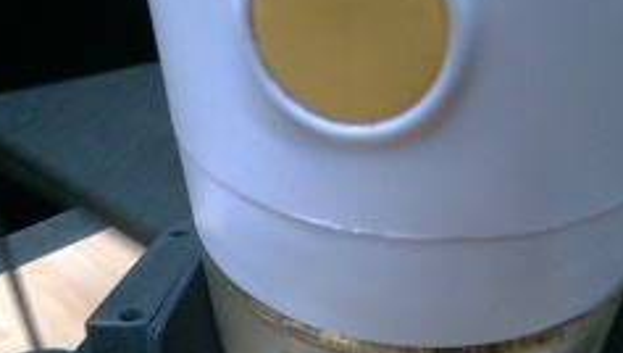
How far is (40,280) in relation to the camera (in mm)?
483

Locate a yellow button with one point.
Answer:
(350, 19)

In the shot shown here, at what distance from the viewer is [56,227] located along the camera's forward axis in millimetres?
555

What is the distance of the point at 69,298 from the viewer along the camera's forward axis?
0.464 metres

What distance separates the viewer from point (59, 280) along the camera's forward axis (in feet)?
1.586
